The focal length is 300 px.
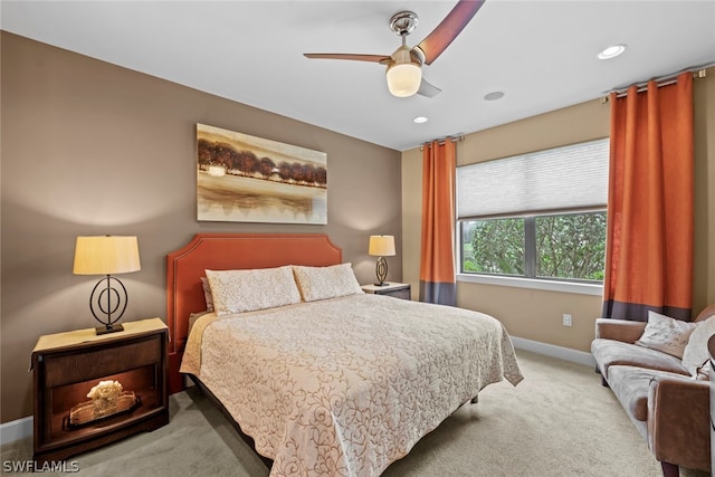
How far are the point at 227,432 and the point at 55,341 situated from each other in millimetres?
1262

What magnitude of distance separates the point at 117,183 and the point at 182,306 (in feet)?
3.79

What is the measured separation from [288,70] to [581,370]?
4028 millimetres

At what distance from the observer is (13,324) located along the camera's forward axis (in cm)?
208

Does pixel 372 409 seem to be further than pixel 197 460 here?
No

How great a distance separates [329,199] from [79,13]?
265cm

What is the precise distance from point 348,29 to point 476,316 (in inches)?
91.4

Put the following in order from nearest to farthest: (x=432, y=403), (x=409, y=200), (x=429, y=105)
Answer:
(x=432, y=403) → (x=429, y=105) → (x=409, y=200)

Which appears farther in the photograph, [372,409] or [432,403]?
[432,403]

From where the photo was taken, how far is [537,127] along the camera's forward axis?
3.59m

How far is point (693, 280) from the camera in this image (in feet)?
8.76

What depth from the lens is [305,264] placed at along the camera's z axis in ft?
12.0

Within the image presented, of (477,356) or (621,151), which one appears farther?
(621,151)

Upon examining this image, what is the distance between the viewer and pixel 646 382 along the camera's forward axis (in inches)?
73.9

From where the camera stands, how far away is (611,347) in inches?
96.3

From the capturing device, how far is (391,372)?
155 centimetres

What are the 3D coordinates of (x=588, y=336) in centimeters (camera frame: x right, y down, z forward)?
(247, 105, 325)

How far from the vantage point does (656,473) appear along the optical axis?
171 centimetres

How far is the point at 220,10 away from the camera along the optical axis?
192cm

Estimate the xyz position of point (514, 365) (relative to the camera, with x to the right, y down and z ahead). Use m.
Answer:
(1.26, 1.02, 2.44)

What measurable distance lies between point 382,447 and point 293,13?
2.55 metres

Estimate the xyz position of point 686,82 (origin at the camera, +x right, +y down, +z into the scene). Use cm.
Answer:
(284, -135, 262)

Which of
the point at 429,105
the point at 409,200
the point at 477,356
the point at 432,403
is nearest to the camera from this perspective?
the point at 432,403
